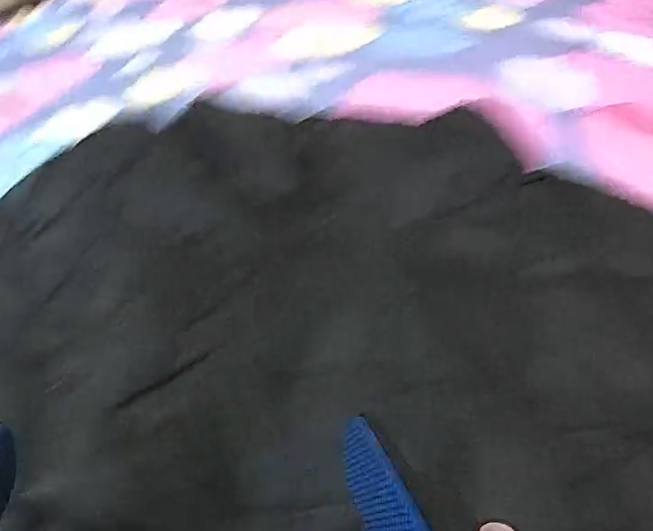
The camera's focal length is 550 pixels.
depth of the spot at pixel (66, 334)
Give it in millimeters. The depth of the spot at pixel (66, 334) is 204 mm.
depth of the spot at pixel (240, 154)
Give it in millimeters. The depth of the spot at pixel (240, 154) is 283 mm.
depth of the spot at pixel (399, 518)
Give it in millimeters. The depth of the spot at pixel (399, 518) is 85 mm.
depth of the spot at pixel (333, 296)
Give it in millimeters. The depth of the spot at pixel (333, 296) is 222 mm.
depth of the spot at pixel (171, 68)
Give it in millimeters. The depth of the spot at pixel (171, 68) is 479 mm.
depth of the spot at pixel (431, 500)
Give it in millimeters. The depth of the spot at pixel (431, 500) is 85 mm.
